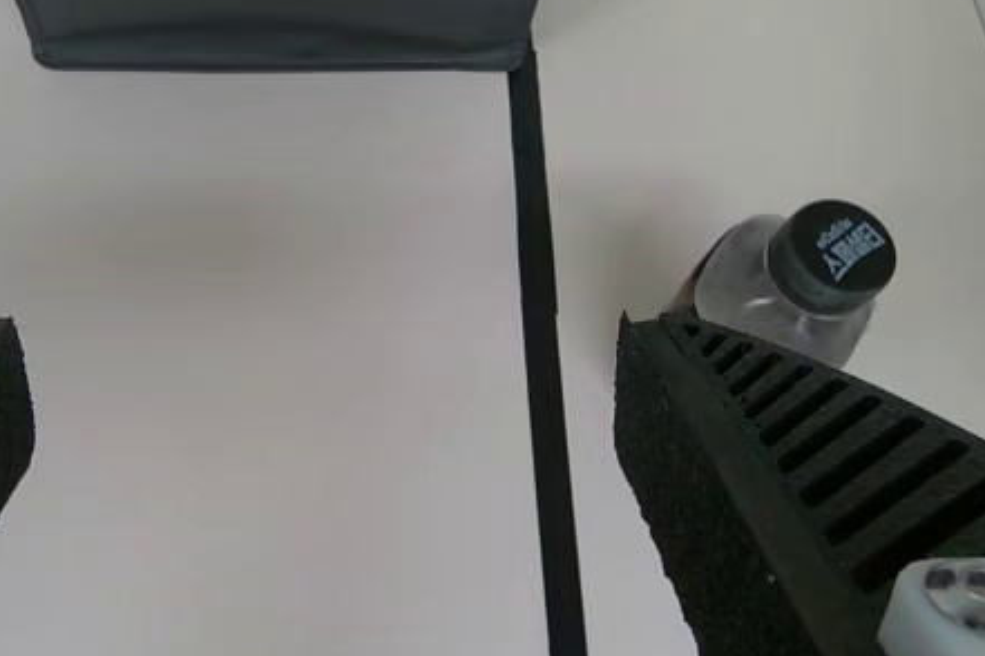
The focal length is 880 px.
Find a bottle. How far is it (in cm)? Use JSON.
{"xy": [798, 280], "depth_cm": 30.7}
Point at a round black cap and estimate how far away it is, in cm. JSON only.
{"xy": [834, 253], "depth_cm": 30.7}
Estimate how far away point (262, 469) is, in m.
0.432
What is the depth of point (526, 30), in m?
0.519
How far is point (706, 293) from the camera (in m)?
0.348
